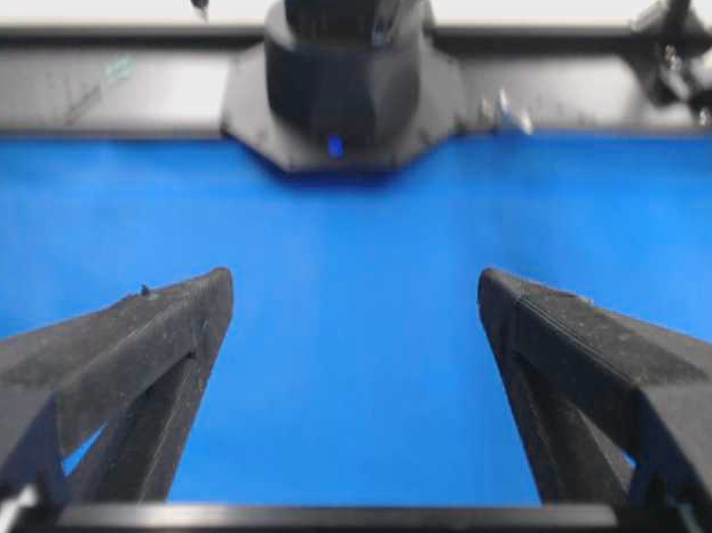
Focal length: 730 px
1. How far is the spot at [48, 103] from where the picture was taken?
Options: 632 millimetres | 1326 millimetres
632 millimetres
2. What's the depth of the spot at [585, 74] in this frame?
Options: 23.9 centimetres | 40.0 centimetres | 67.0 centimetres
67.0 centimetres
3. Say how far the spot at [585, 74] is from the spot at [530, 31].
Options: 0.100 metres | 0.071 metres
0.071 metres
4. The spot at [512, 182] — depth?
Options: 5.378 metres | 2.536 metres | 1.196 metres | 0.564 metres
0.564 metres
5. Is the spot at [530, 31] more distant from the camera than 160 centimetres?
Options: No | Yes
No
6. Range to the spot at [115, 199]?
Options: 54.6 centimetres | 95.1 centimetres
54.6 centimetres
